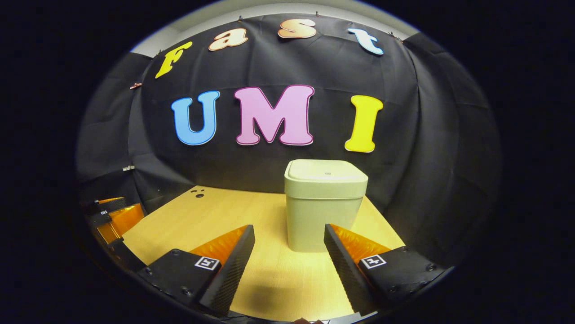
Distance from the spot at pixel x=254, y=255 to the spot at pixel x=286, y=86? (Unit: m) ~0.712 m
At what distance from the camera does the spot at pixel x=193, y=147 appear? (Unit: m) ~0.673 m
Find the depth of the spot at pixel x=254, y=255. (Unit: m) ~0.359 m
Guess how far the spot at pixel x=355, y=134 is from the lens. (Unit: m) ~0.573 m
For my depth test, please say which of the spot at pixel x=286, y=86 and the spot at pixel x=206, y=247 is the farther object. the spot at pixel x=286, y=86
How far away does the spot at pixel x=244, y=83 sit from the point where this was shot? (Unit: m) ~0.518 m
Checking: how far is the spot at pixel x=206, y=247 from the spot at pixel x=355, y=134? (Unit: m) ~0.652 m
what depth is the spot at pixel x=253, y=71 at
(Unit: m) ~0.491 m
